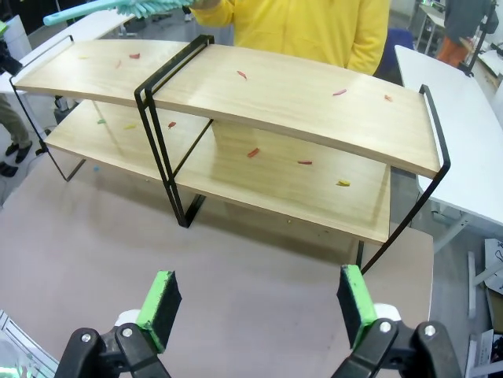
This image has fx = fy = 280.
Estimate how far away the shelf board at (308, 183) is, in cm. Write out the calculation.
Real size ≈ 39.4 cm
Endpoints: (193, 150), (389, 206)
Size in the image = sqrt((389 - 193)^2 + (206 - 150)^2) = 204 px
Depth = focal length * real size / size in the image = 280 * 39.4 / 204 = 54.1 cm
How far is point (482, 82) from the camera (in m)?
1.226
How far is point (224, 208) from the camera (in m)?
0.670
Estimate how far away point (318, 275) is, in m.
0.574
